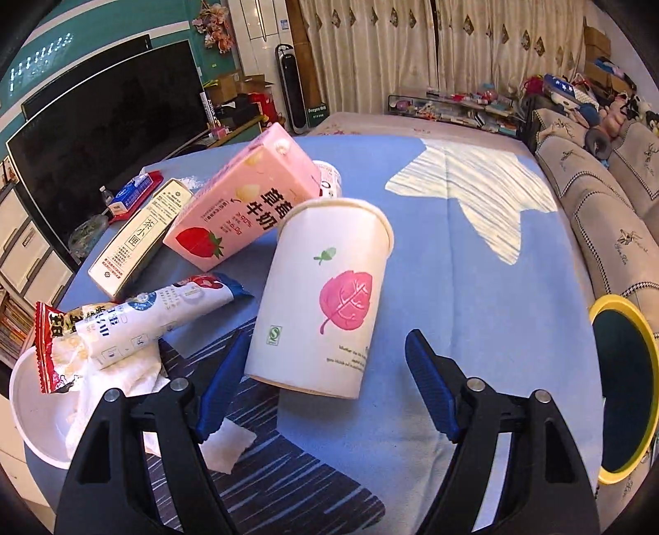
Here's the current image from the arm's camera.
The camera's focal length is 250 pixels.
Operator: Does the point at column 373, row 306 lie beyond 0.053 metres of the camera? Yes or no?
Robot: Yes
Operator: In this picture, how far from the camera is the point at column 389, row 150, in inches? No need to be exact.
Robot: 10
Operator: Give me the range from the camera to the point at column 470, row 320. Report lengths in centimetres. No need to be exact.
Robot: 14
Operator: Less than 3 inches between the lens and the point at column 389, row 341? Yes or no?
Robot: No
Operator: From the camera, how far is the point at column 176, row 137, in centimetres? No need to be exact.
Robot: 141
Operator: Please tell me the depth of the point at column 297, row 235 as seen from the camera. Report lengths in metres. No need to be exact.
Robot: 0.12
